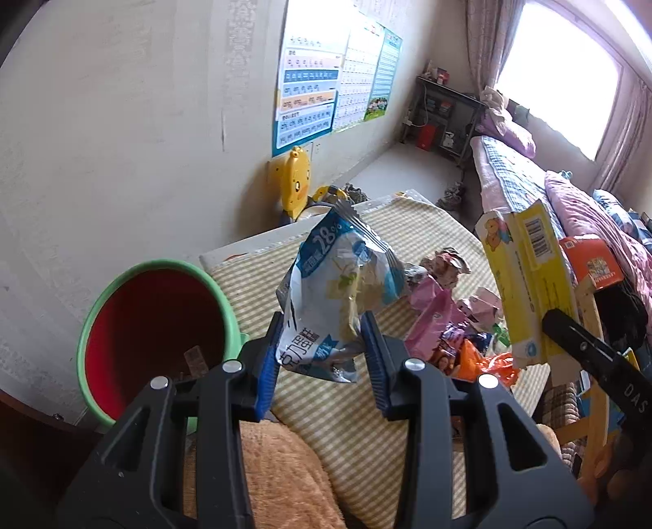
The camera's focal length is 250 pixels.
> depth of the spot at pixel (437,174)
Report lengths in cm. Number only.
187
> depth of the spot at pixel (434,394)
Report lengths in cm. Number only.
6
> depth of the spot at pixel (304,108)
Report lengths in cm. Number only.
74
> depth of the spot at pixel (335,193)
Report lengths in cm. Number only.
96
> depth of the spot at pixel (334,419)
Report lengths in cm. Number only.
23
> depth of the spot at pixel (419,77)
Report lengths in cm. Number only.
178
> how far is it the spot at pixel (434,394) to the spot at pixel (437,174)
Report lengths in cm. Number only.
215
